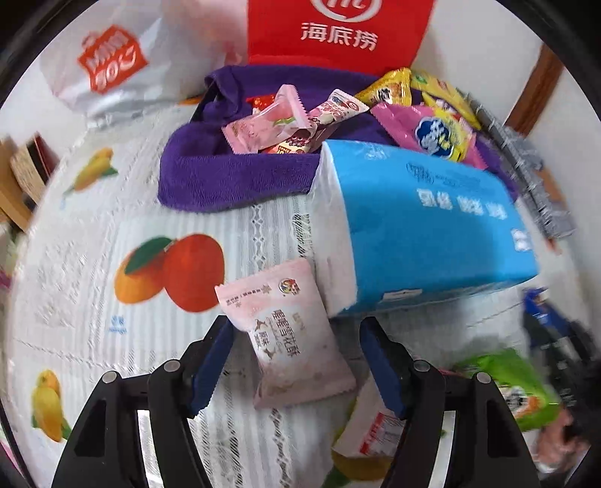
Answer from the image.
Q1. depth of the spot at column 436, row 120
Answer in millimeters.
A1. approximately 142 mm

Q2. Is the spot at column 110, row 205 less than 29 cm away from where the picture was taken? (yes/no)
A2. yes

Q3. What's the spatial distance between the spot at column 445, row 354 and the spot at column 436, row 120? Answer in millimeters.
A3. approximately 185 mm

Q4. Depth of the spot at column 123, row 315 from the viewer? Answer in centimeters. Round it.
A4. approximately 12 cm

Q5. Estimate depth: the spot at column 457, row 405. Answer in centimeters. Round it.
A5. approximately 6 cm

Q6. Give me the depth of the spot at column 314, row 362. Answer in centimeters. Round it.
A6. approximately 11 cm

